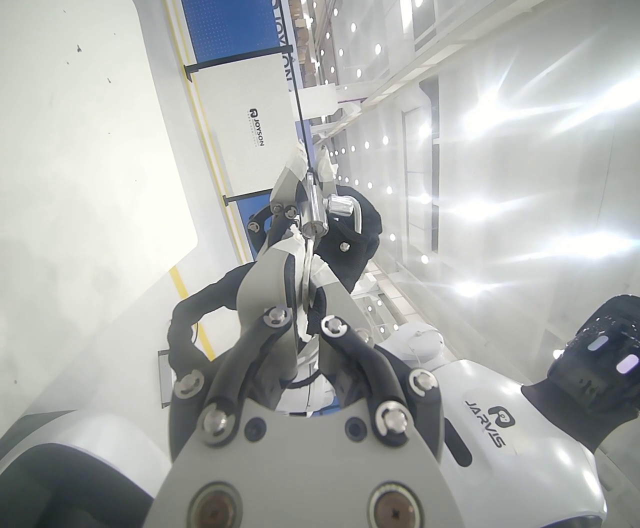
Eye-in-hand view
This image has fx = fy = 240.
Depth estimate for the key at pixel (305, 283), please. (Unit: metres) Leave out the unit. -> 0.13
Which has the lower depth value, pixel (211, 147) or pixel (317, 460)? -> pixel (317, 460)
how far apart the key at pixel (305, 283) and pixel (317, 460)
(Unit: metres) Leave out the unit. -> 0.08
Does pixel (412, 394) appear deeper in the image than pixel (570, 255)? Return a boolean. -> False
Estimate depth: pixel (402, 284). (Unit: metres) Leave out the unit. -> 6.17
